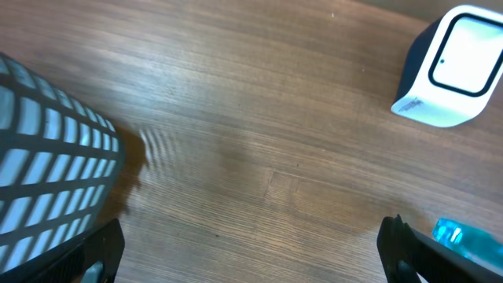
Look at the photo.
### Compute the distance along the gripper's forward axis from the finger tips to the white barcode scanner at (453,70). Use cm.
About 23.2 cm

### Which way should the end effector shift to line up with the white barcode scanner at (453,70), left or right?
Right

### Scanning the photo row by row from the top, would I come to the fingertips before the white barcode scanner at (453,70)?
No

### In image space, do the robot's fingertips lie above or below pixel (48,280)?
Above

